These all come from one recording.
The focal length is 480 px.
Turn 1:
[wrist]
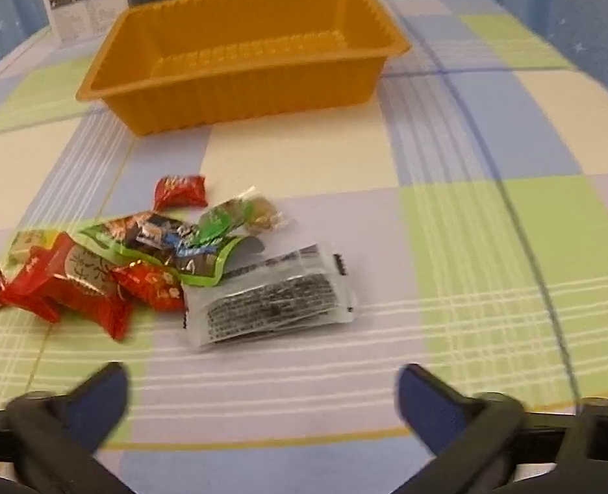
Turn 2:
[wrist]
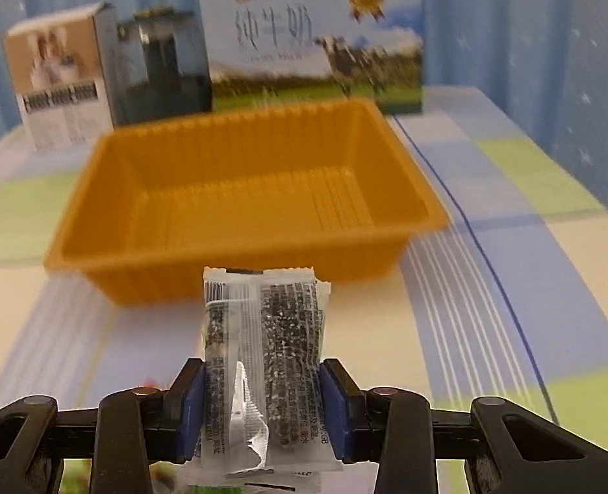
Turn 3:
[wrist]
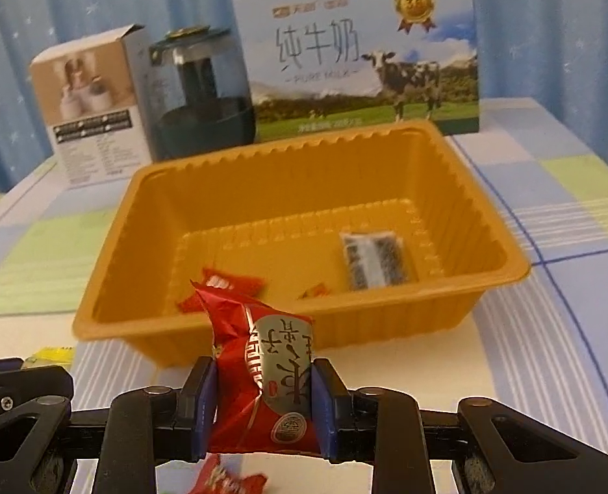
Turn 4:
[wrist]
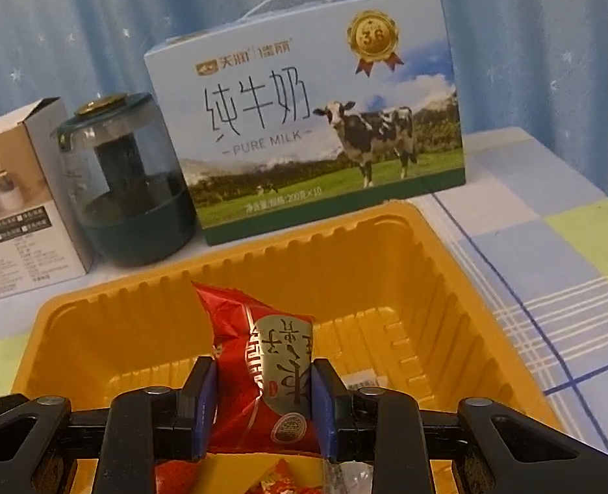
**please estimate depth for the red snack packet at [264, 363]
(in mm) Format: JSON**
{"result_mm": 130}

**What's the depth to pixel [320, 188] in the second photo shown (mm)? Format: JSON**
{"result_mm": 463}

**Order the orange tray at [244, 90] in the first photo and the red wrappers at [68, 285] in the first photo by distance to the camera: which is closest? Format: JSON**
{"result": "red wrappers"}

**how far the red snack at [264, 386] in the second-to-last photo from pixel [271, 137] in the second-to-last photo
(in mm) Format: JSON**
{"result_mm": 485}

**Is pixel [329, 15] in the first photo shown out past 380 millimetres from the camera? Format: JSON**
{"result": true}

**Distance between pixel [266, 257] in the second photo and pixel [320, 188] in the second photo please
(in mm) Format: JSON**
{"result_mm": 166}

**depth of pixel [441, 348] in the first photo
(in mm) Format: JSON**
{"result_mm": 236}

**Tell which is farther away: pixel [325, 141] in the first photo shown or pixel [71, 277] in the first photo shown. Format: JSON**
{"result": "pixel [325, 141] in the first photo shown"}

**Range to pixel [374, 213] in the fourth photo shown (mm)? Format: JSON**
{"result_mm": 318}

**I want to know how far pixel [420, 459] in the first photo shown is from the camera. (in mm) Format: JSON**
{"result_mm": 196}

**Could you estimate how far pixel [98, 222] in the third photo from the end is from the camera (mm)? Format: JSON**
{"result_mm": 374}

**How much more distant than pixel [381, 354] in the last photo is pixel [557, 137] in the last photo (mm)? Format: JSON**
{"result_mm": 308}

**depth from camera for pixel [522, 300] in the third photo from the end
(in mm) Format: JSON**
{"result_mm": 333}

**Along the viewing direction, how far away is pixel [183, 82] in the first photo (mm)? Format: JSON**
{"result_mm": 359}

